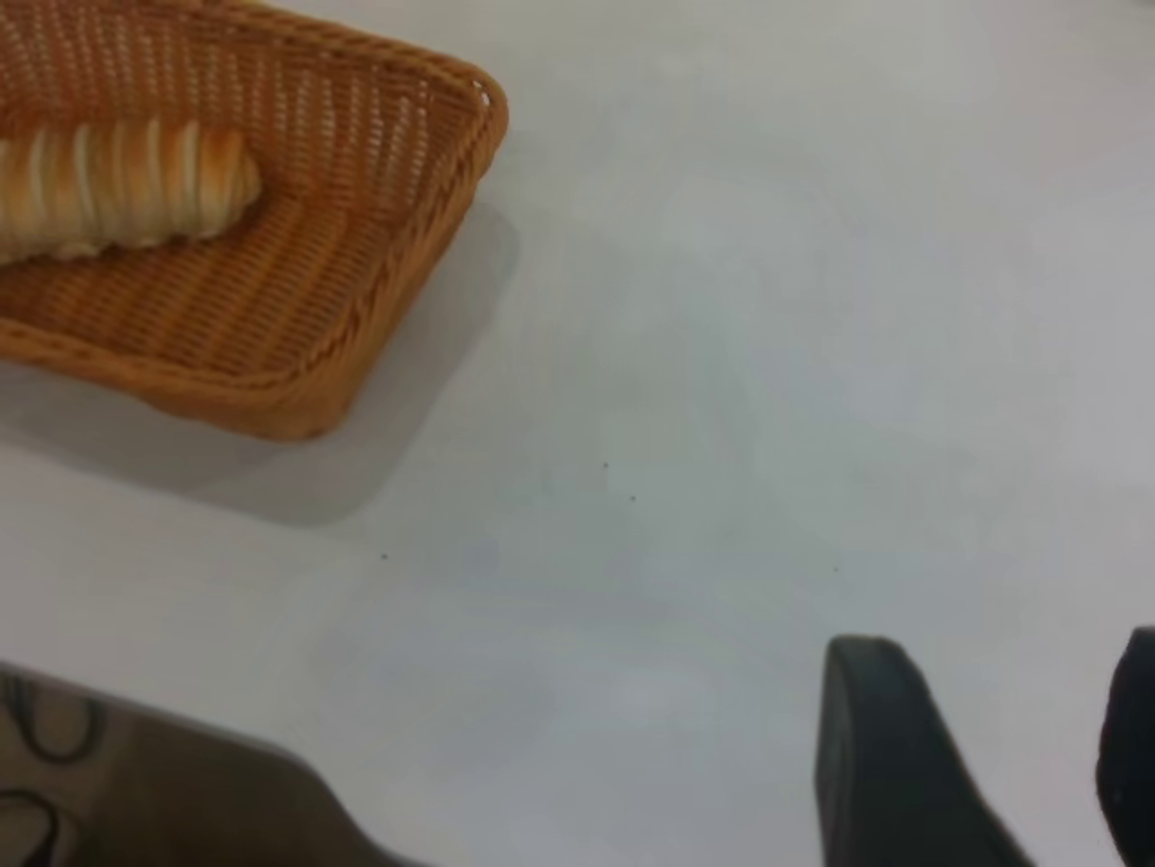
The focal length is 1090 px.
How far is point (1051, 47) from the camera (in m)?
0.625
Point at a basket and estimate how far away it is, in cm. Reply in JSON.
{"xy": [249, 333], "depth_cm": 49.2}
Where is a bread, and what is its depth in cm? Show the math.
Location: (85, 188)
Edge pixels: (123, 121), (132, 245)
Size in the image = sqrt((132 - 123)^2 + (245 - 121)^2) = 124 px
True size: about 5.5 cm
Depth = focal length * true size / size in the image = 1090 * 5.5 / 124 = 48.3 cm
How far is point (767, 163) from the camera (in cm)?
57.4
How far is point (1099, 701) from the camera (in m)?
0.431
